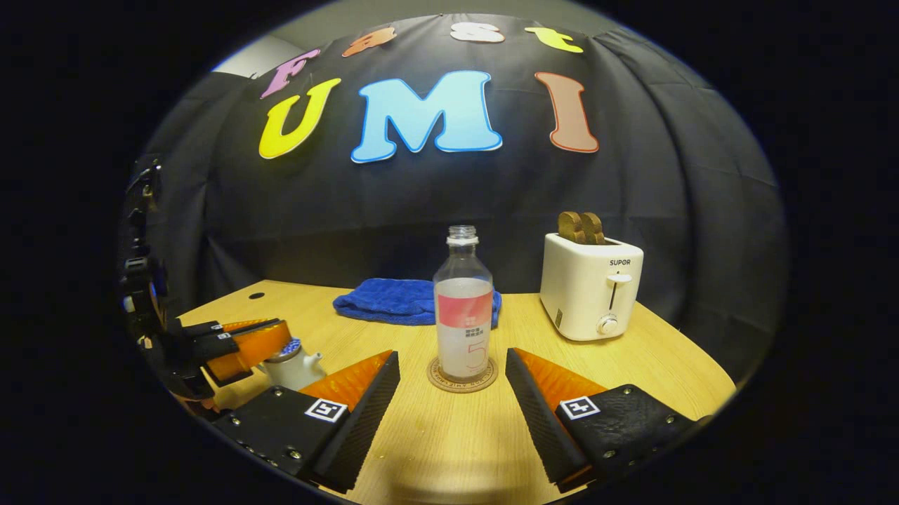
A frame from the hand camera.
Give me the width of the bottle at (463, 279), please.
I'd put it at 51 millimeters.
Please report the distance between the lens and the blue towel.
398 millimeters or so.
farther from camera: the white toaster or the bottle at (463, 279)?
The white toaster is deeper.
